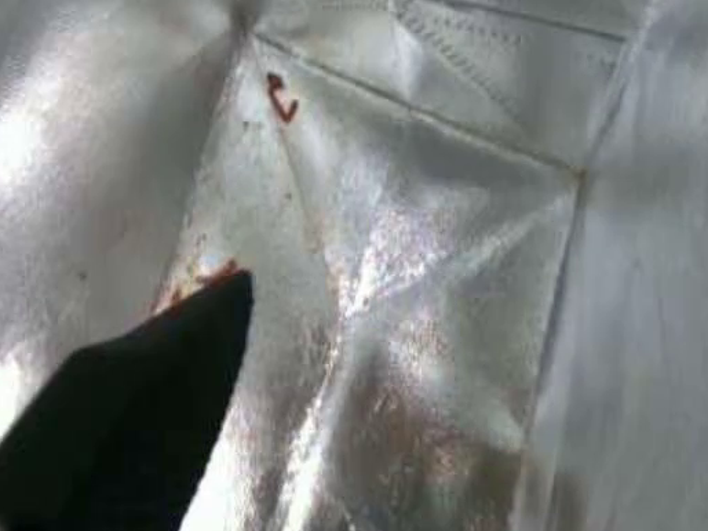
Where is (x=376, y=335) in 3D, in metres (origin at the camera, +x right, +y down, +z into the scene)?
(0.011, 0.024, 0.302)

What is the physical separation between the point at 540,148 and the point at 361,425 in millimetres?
125

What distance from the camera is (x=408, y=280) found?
12.02 inches

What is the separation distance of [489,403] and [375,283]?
66mm

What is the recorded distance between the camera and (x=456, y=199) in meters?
0.310

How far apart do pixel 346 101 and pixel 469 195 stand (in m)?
0.067

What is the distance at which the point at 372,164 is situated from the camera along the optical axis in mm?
317

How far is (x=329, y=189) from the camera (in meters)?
0.319

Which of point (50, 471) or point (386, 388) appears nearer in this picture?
point (50, 471)

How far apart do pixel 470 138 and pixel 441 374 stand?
0.084 metres

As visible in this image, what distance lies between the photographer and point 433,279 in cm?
30.4

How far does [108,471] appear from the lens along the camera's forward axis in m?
0.083

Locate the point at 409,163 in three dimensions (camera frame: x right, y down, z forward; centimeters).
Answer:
(2.7, -3.6, 31.5)

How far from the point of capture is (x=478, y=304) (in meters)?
0.298

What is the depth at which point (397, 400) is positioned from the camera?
11.61 inches

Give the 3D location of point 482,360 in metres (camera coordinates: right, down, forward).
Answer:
(0.058, 0.032, 0.293)

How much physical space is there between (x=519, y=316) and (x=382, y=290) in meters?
0.063

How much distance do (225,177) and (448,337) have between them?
118 mm

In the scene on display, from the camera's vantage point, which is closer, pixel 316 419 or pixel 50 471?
pixel 50 471

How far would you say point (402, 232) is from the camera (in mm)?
310
